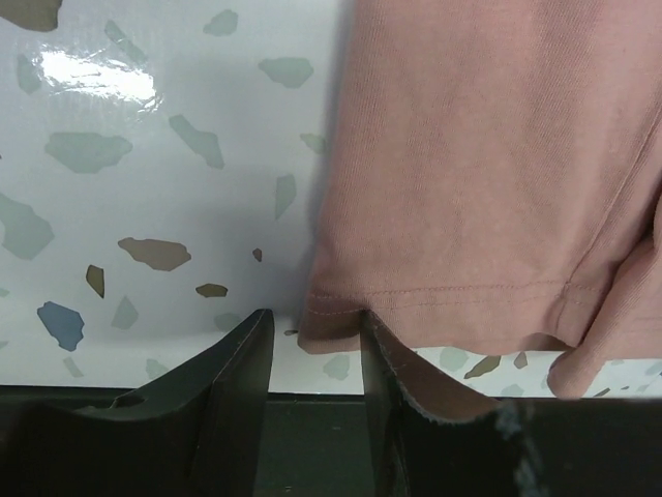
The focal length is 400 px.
The distance between the camera and pixel [555, 209] comes out to 0.149 m.
A string stretched from pixel [555, 209] to pixel [341, 348] would measure 0.097 m.
Between pixel [186, 444] and pixel [173, 148], the nearer to the camera turns out to be pixel [186, 444].
Along the camera's viewing axis, pixel [341, 348] is 0.161 m out.
The direct distance between pixel [173, 148] and pixel [613, 189] works out to 0.155 m.
A straight line from pixel [378, 198] to pixel [186, 444] would be 0.091 m long.
By my estimate, pixel [364, 97] is 0.114 m from the camera.
